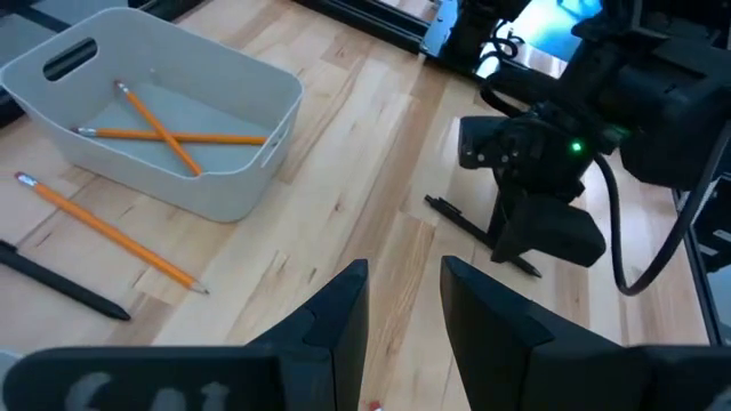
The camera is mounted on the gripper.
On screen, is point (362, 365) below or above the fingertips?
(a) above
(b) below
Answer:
b
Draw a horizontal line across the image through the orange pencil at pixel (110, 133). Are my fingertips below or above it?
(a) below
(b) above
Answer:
a
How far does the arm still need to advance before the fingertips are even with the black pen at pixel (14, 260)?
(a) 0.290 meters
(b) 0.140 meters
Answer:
b
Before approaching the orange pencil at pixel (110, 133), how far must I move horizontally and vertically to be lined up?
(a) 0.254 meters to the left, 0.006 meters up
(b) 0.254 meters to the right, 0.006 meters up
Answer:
a
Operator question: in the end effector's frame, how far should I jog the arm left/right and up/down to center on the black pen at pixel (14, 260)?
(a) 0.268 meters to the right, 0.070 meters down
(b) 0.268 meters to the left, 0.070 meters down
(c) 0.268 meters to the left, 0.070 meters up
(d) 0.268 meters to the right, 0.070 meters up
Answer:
b
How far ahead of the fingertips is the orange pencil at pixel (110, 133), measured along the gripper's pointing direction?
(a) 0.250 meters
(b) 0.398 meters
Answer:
a
